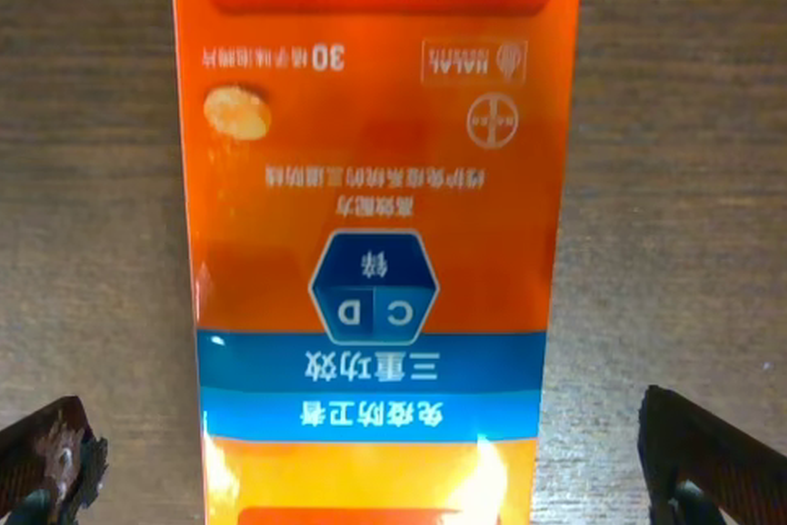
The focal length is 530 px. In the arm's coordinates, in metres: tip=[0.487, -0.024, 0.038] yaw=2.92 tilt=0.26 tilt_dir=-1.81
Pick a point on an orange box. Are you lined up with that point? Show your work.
Orange box: pixel (372, 188)
Spot straight below the gripper: (341, 406)
Offset right in the picture ≈ 0.005 m
Offset up in the picture ≈ 0.042 m
Picture right, in the arm's axes = (cos(yaw), sin(yaw)) = (cos(2.92), sin(2.92)) = (-0.976, 0.220)
Picture up, in the arm's axes = (-sin(yaw), cos(yaw)) = (-0.220, -0.976)
Move = offset right × picture right + offset up × picture up = 0.005 × (-0.976, 0.220) + 0.042 × (-0.220, -0.976) = (-0.014, -0.040) m
New position = tip + move = (0.487, -0.024) + (-0.014, -0.040) = (0.473, -0.064) m
Length of the move = √((-0.014)² + (-0.040)²) = 0.042 m
Lined up (within 0.02 m)? 0.042 ≥ 0.02, so no
